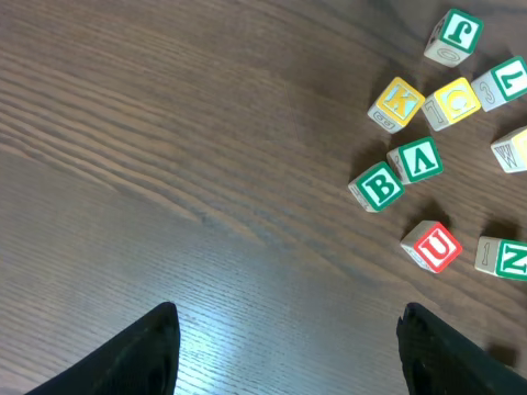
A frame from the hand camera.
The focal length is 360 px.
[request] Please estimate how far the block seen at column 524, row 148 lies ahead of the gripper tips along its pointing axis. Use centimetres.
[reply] 20.4
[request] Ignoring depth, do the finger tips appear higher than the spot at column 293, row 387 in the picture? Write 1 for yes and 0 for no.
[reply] 1
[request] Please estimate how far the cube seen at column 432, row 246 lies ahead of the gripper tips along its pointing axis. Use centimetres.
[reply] 16.4
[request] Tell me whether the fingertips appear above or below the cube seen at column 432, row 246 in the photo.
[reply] below
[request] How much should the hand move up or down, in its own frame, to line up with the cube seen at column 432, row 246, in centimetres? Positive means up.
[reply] -8.5
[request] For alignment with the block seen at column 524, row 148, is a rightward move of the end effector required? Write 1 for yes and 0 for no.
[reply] 1
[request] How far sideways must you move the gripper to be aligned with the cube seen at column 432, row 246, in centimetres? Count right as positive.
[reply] +11.4
